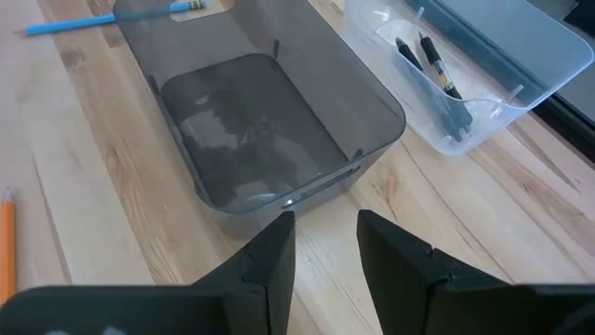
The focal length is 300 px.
Looking through the camera, the blue pencil near <102, 19> is about 31.5 centimeters away.
Seen from the camera, the grey bin near <270, 121> lies at a depth of 28.1 centimeters.
The camera depth at the spot at <538, 106> is 32.3 centimeters.
